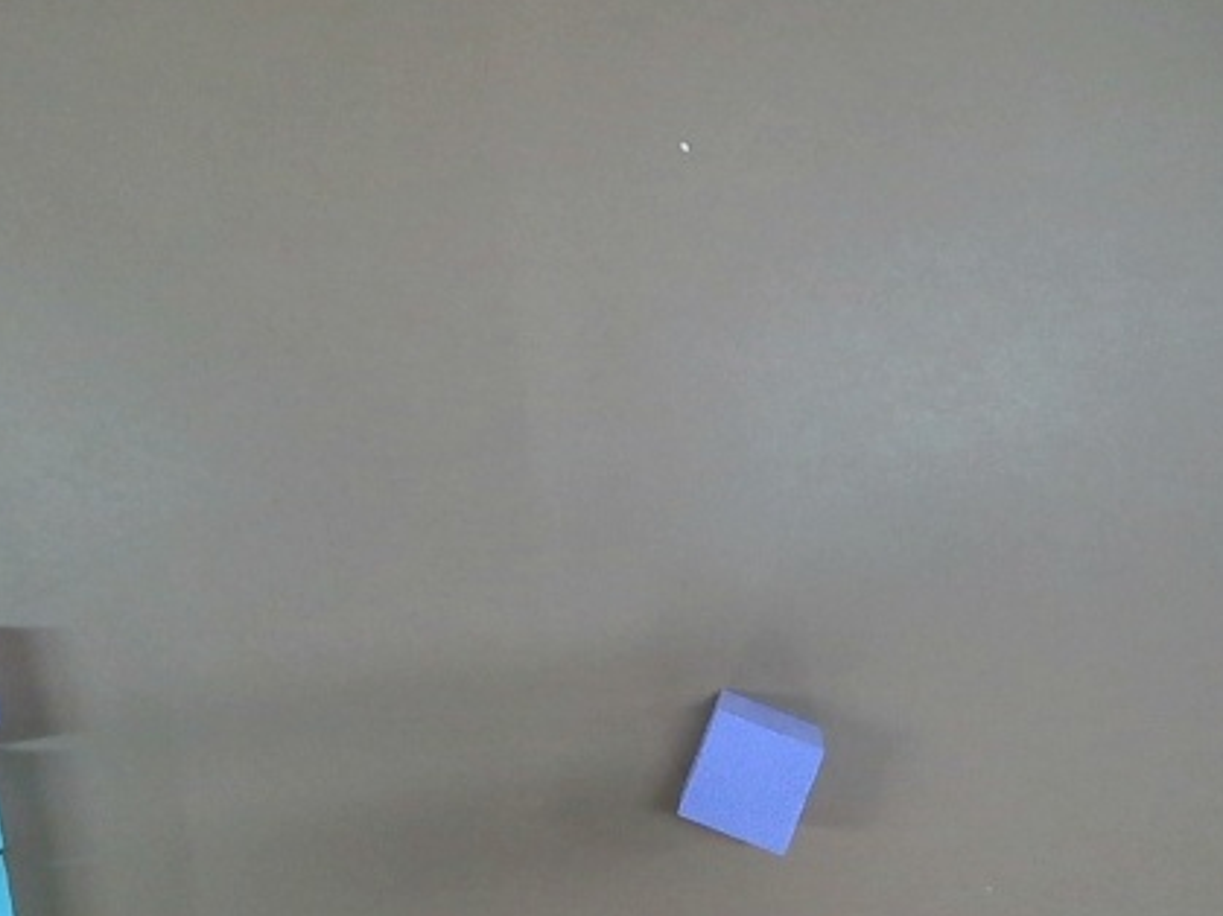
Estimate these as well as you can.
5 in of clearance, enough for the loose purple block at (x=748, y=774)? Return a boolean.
true
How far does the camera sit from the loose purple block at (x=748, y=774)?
Its depth is about 23.1 in.
